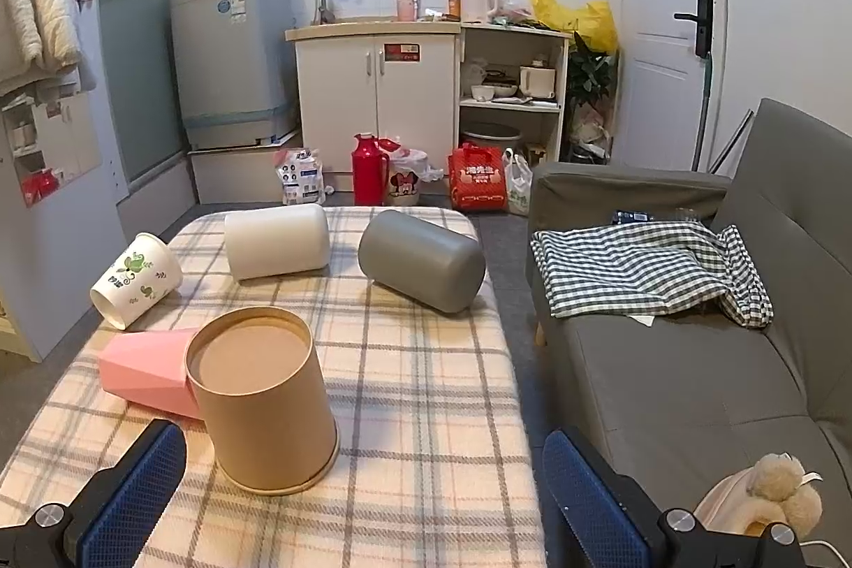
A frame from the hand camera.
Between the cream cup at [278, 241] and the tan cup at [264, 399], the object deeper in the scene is the cream cup.
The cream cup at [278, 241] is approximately 7 cm in width.
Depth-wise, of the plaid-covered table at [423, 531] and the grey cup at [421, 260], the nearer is the plaid-covered table.
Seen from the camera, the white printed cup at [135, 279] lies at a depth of 37 cm.
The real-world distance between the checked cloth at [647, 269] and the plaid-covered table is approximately 76 cm.
